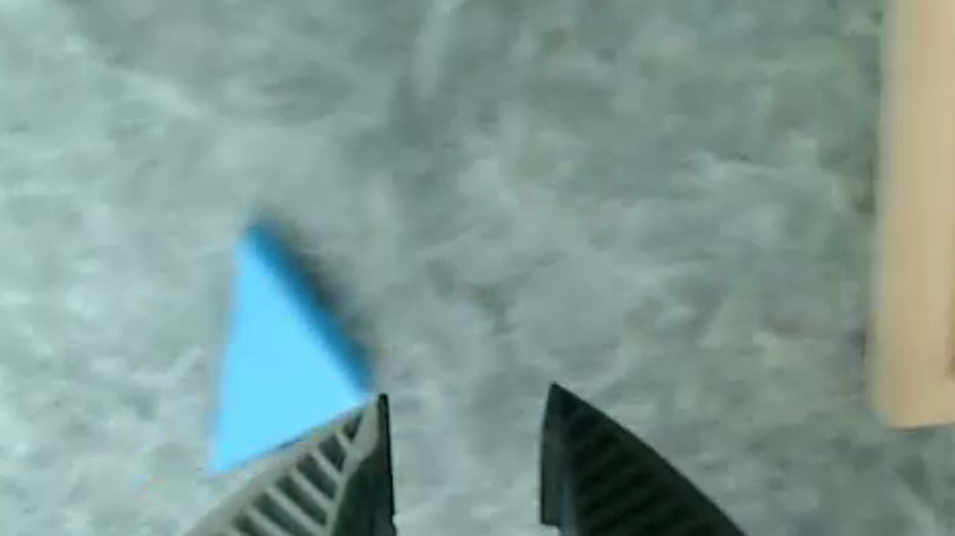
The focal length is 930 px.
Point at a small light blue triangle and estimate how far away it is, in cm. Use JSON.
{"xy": [277, 356], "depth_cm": 15.6}
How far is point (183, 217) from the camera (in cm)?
14.9
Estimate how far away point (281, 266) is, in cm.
15.0
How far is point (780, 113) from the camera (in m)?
0.141
